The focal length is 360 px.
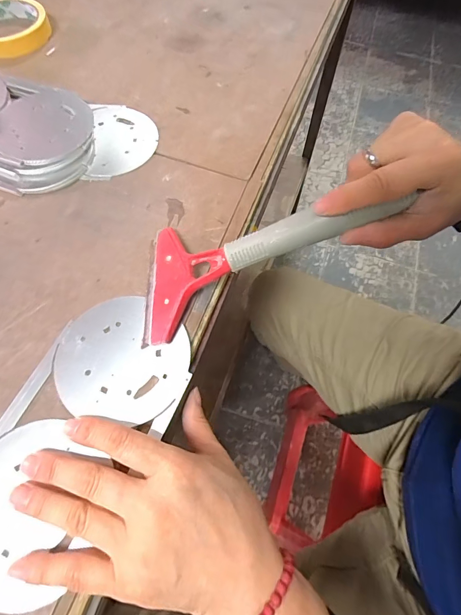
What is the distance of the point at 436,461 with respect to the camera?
334mm

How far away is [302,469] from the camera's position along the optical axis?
960mm

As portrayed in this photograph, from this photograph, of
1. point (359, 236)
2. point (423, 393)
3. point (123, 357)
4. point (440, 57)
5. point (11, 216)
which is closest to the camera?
point (359, 236)

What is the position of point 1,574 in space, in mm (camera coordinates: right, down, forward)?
(-129, 147, 228)

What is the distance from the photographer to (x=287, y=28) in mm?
433

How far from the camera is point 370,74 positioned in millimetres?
1443

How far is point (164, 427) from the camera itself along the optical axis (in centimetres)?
25.7

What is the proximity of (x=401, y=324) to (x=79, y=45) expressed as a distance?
0.549 meters

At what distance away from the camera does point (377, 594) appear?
0.337 meters

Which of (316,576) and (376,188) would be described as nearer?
(376,188)

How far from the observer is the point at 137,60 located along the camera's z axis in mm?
402

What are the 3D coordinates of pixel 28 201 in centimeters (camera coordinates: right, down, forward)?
(-18.4, -10.0, 32.2)

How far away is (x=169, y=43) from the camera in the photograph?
414mm

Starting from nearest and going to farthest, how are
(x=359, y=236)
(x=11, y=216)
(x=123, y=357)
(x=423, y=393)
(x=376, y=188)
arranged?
(x=376, y=188), (x=359, y=236), (x=123, y=357), (x=11, y=216), (x=423, y=393)

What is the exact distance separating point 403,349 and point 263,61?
1.314 ft

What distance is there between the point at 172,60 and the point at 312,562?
0.548 meters

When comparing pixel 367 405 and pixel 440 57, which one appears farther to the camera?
pixel 440 57

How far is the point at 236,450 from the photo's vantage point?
0.980m

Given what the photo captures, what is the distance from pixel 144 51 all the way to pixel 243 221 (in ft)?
0.908

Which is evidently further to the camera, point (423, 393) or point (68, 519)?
point (423, 393)

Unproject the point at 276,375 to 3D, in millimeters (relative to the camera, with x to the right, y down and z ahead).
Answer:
(129, 176, 1043)

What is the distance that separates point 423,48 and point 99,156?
176.4cm

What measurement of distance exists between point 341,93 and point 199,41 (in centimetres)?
124.8
